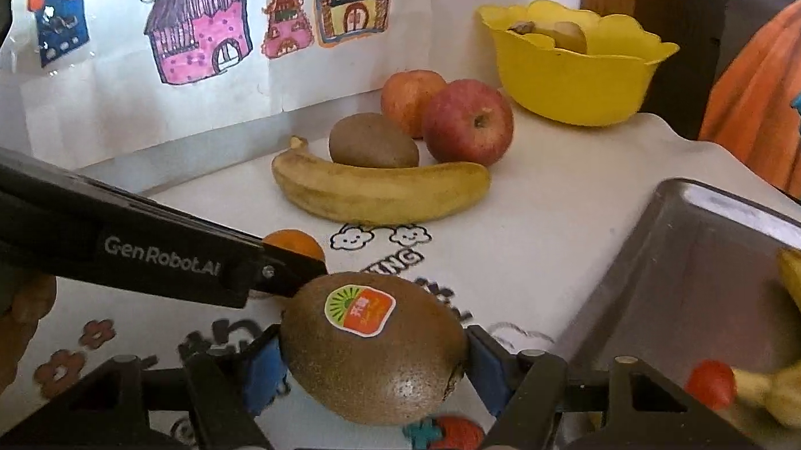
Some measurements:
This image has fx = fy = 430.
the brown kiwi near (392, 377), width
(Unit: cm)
5.4cm.

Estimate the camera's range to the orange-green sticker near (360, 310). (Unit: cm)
11.9cm.

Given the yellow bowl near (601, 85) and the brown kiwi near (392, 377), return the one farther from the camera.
The yellow bowl.

